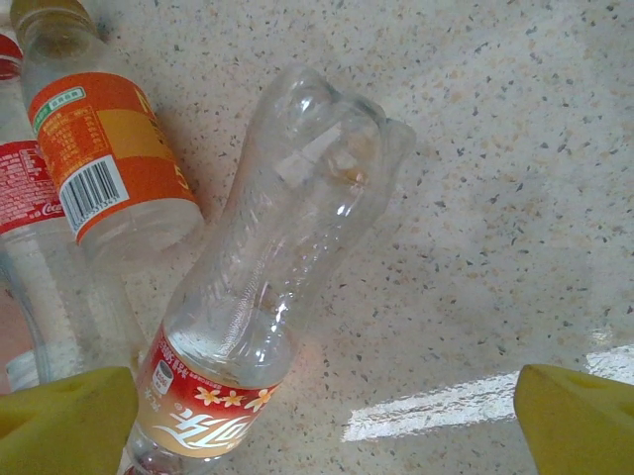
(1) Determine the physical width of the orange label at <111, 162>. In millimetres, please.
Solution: 54 mm
